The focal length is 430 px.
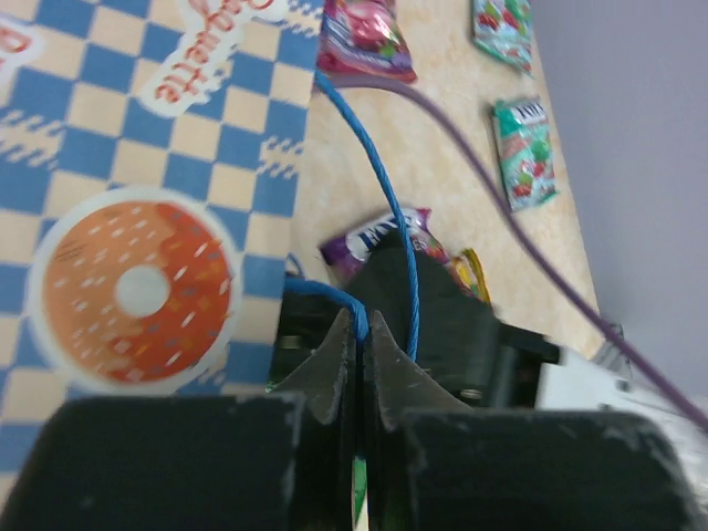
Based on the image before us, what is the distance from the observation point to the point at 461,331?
173mm

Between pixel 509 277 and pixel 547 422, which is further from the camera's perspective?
pixel 509 277

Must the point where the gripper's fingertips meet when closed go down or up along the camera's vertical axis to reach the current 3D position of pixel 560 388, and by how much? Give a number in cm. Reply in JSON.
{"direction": "down", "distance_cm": 4.7}

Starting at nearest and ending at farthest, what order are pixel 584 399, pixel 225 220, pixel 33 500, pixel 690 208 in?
pixel 33 500 < pixel 225 220 < pixel 584 399 < pixel 690 208

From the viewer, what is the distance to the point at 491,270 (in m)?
0.564

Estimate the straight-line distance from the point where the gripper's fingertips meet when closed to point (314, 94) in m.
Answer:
0.313

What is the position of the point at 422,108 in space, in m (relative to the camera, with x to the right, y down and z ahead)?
(0.072, -0.181, 0.496)

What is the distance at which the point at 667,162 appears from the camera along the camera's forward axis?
655 mm

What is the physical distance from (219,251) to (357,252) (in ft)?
0.885

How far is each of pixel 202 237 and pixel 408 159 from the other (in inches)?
15.08

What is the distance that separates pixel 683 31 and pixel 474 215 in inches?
15.66

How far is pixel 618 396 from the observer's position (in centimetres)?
23.4

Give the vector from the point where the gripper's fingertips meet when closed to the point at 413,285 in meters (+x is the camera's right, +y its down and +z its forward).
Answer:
(0.020, -0.011, 0.023)

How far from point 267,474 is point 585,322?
80.7 cm

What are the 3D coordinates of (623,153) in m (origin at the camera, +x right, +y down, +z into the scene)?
(0.427, -0.183, 0.692)

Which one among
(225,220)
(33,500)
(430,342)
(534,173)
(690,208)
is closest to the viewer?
(33,500)

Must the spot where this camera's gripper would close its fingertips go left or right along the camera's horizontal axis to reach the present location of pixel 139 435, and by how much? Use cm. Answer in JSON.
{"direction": "left", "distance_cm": 1.8}

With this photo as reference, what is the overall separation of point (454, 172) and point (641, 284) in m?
0.468

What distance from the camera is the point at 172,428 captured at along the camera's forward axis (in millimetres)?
33

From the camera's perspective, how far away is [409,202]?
1.555ft

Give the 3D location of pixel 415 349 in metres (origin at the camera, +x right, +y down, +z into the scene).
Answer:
(0.021, 0.032, 0.166)

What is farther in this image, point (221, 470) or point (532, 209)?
point (532, 209)

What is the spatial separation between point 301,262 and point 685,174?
0.620 metres

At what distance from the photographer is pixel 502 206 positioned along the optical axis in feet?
1.929

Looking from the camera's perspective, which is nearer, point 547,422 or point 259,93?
point 547,422

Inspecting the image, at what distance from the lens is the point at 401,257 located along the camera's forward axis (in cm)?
17.7

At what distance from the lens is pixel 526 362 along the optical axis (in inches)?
9.38
